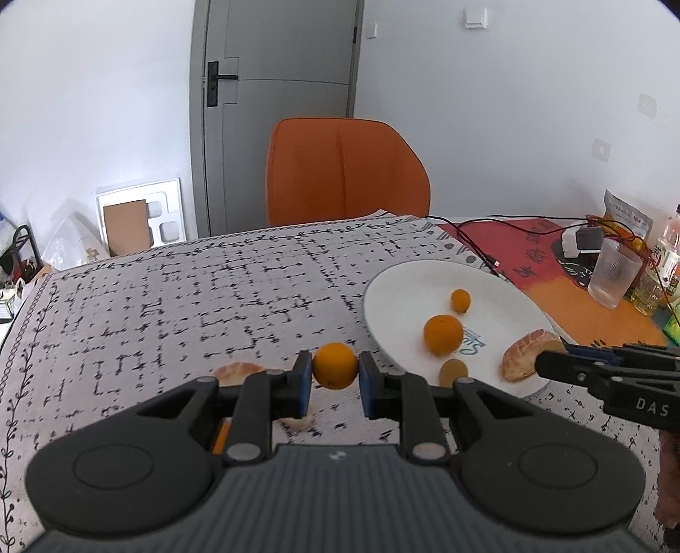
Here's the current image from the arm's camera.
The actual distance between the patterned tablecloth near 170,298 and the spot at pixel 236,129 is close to 137.0 cm.
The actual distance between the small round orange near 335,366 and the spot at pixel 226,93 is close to 158.3 cm.
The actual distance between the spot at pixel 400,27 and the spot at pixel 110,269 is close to 149.2 cm.
